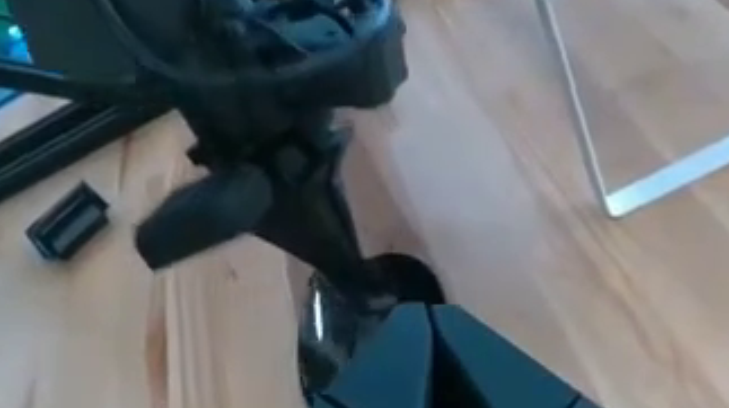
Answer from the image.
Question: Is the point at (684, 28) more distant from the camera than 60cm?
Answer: nope

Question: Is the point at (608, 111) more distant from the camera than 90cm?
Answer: nope

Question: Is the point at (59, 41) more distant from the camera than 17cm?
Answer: yep

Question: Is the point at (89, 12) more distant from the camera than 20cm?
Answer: yep

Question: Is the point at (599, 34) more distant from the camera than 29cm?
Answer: yep

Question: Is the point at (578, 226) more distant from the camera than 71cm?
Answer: nope

